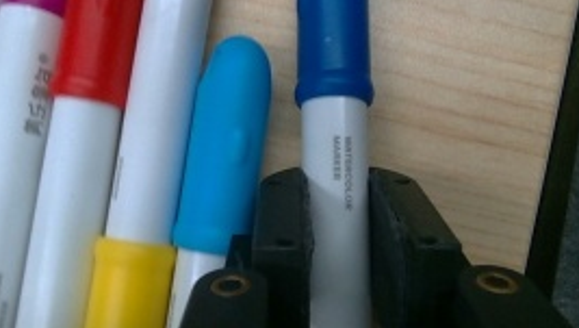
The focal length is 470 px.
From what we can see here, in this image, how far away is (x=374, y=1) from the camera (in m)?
0.118

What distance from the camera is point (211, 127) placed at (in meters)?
0.100

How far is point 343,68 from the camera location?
0.279ft

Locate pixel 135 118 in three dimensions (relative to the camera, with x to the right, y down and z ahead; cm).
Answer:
(-3.3, -1.0, 10.3)

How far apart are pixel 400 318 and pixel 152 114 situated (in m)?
0.066

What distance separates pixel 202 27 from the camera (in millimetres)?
110

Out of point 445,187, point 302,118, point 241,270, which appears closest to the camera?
point 241,270

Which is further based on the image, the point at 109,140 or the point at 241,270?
the point at 109,140

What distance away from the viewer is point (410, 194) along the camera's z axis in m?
0.081

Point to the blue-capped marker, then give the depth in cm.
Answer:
(335, 131), 8.5 cm

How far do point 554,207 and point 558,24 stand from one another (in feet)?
0.148

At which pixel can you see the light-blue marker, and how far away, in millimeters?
[222,144], 99 millimeters

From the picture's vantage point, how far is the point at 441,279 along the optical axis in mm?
68

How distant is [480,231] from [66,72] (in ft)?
0.329

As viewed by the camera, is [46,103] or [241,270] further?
[46,103]

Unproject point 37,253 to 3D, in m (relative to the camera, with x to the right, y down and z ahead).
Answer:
(-0.053, 0.019, 0.100)

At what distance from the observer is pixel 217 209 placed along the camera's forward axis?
0.321ft

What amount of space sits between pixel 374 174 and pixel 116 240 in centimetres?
5.5

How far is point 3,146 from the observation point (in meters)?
0.102
